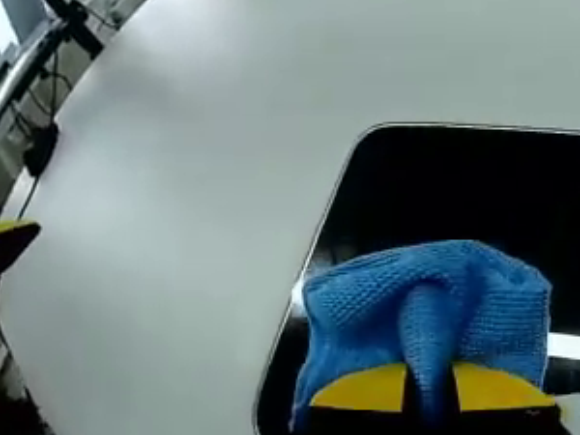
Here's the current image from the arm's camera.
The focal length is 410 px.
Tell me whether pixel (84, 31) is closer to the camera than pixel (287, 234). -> no
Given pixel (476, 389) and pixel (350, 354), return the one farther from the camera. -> pixel (350, 354)
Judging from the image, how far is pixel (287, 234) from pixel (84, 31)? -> 90.5 cm
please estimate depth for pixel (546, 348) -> 9.6 cm
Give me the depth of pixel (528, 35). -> 17.4 cm
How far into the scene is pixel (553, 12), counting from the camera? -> 17.2 cm
